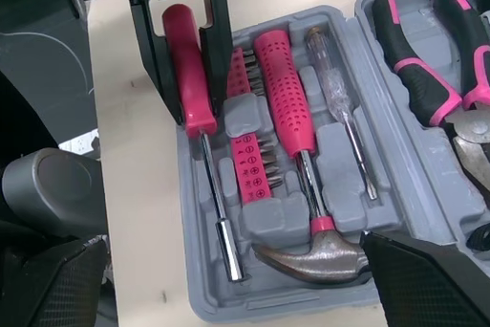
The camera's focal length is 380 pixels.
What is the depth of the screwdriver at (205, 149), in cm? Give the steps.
True size ~ 16.1 cm
Edges: (175, 4), (234, 281)
Size in pixels = sqrt((234 - 175)**2 + (281 - 4)**2) = 283 px
Distance = focal length * true size / size in pixels = 380 * 16.1 / 283 = 21.6 cm
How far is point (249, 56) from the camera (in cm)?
25.3
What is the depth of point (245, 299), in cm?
19.7
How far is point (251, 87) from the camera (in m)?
0.243
